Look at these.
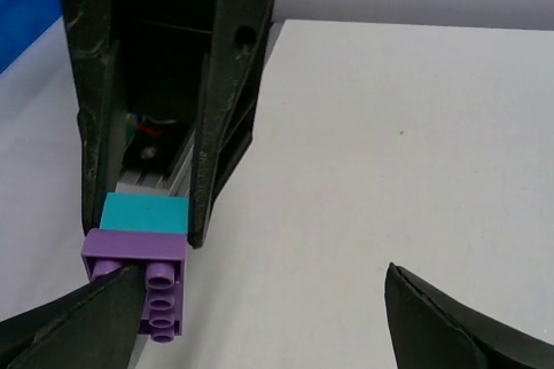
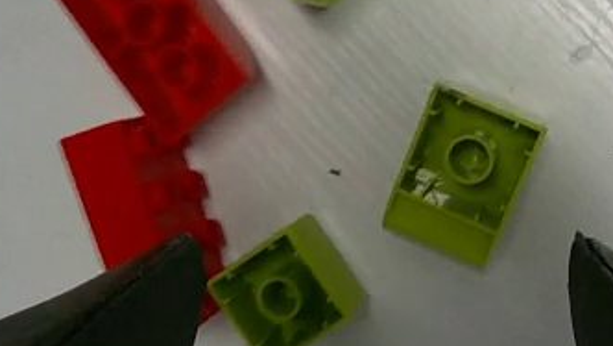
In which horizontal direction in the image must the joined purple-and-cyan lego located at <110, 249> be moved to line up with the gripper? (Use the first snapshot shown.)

right

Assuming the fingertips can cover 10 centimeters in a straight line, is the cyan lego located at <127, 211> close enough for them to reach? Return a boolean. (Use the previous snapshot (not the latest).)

true

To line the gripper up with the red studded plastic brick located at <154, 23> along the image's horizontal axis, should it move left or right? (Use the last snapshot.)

left

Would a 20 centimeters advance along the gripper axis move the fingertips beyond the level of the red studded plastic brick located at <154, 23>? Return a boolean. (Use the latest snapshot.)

true

